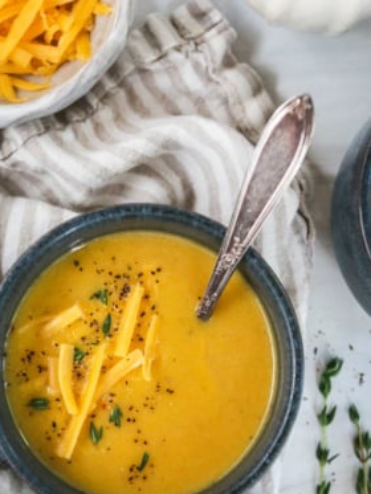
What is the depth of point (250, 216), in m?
0.497
